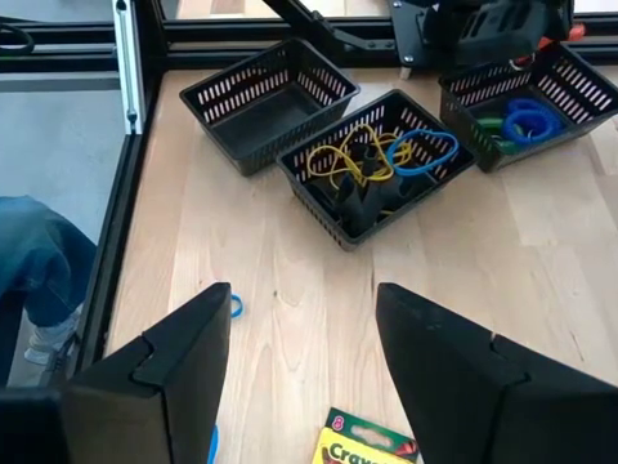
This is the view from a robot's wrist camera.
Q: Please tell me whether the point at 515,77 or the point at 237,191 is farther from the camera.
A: The point at 515,77 is the more distant one.
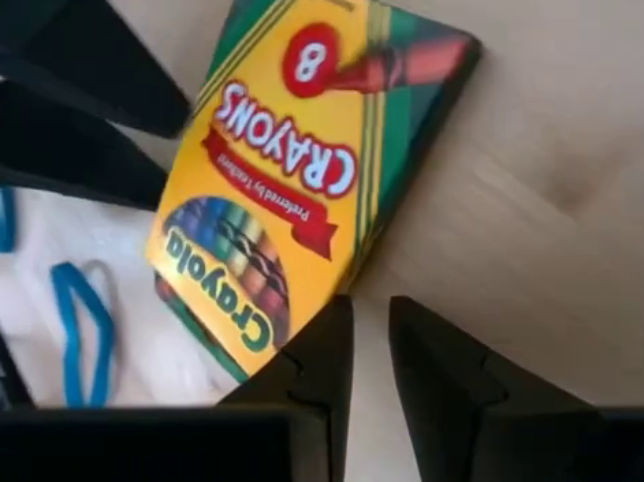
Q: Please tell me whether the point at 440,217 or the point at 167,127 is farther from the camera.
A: The point at 167,127 is the more distant one.
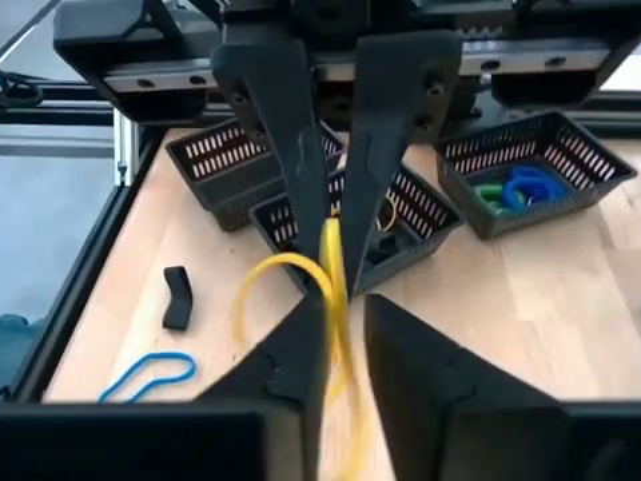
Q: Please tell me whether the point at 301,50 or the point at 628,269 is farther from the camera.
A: The point at 628,269 is the more distant one.
